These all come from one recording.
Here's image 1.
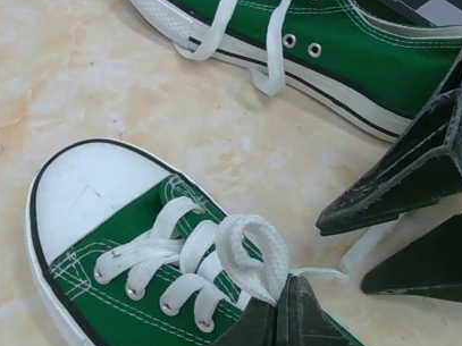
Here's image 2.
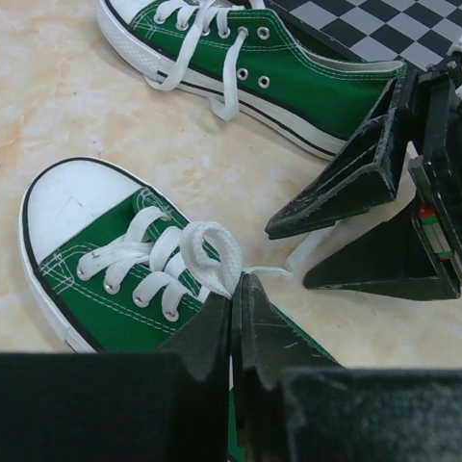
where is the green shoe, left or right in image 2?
left
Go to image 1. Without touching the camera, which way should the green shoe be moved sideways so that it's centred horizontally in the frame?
right
